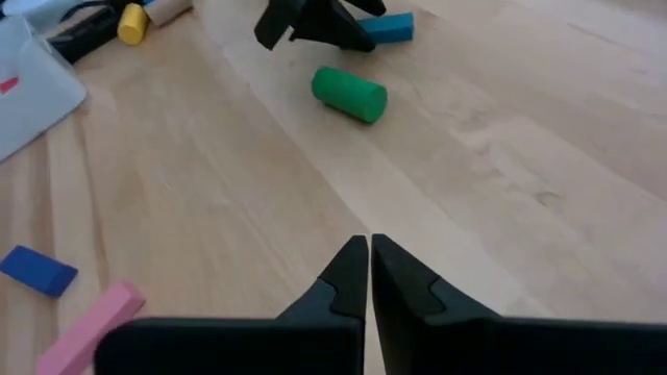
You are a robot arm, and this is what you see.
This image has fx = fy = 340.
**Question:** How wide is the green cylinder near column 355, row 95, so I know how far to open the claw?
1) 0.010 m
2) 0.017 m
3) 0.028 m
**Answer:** 3

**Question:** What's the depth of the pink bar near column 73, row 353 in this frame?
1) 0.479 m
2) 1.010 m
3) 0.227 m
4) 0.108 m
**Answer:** 3

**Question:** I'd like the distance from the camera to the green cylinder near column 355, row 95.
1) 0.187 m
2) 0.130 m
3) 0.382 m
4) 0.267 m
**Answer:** 4

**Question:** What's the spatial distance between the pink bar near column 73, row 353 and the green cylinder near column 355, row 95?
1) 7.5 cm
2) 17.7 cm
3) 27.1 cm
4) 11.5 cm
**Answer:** 3

